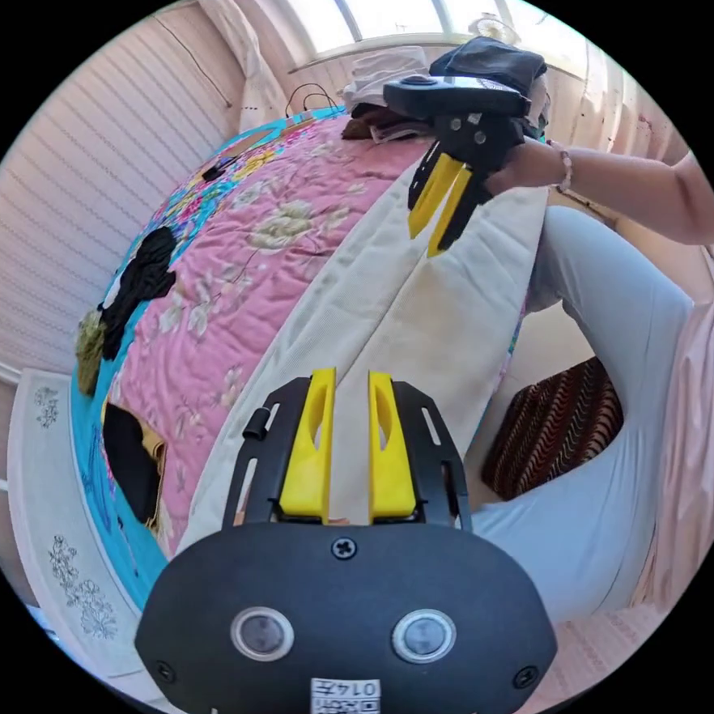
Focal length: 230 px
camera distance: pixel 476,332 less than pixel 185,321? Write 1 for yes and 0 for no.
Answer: 1
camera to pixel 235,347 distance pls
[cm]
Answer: 33 centimeters
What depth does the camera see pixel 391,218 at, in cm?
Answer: 32 centimeters
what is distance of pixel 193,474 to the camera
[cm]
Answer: 27 centimeters
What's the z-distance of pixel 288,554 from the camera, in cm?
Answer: 4 centimeters
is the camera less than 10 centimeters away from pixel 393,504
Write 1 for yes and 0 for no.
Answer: 1
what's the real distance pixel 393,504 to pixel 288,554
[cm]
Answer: 3 centimeters
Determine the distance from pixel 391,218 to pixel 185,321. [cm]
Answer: 44 centimeters
